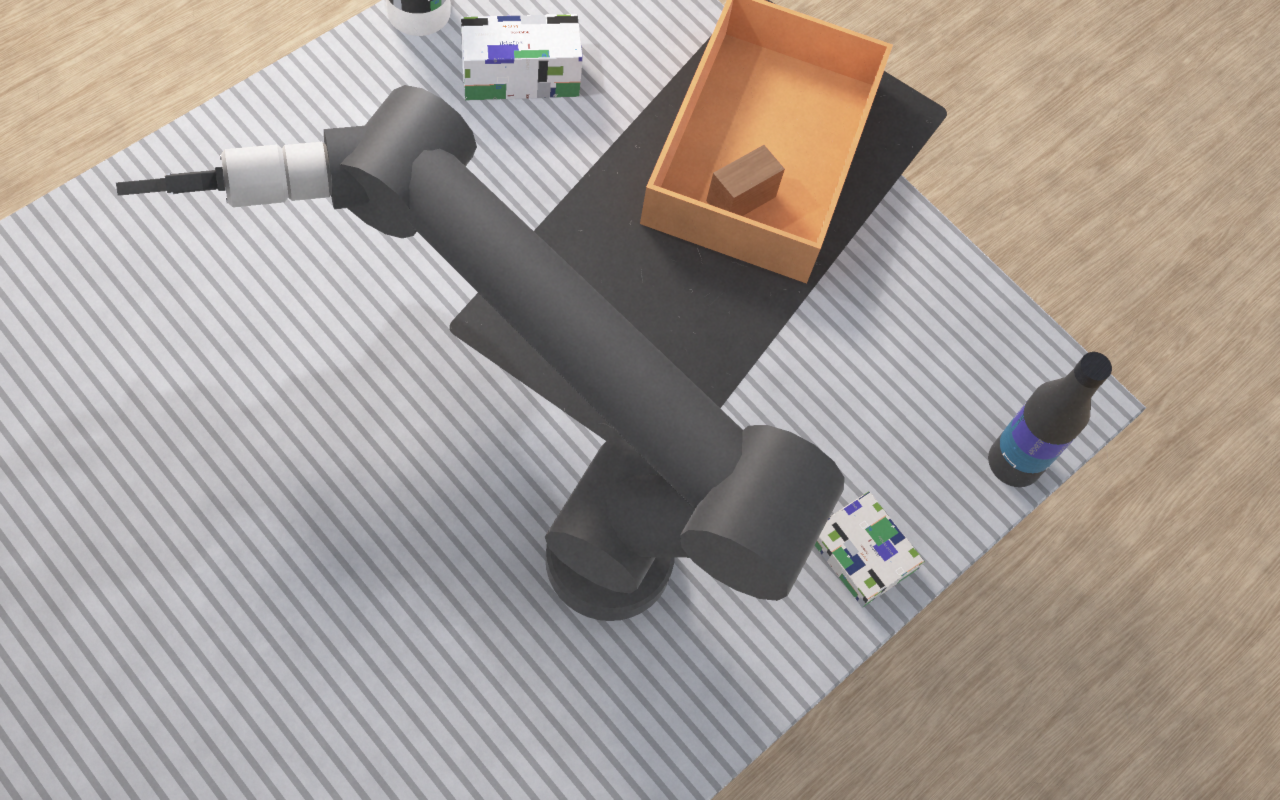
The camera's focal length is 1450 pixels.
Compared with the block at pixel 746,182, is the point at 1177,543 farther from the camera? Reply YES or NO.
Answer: YES
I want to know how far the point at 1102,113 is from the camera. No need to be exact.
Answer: 263 cm
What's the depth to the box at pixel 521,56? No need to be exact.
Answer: 163 cm
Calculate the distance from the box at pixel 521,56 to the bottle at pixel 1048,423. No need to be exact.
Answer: 71 cm
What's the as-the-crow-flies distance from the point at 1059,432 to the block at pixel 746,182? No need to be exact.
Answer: 44 cm
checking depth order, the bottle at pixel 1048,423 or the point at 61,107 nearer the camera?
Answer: the bottle at pixel 1048,423
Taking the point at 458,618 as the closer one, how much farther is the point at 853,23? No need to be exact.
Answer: 124 cm
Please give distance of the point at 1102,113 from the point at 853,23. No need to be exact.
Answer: 48 cm
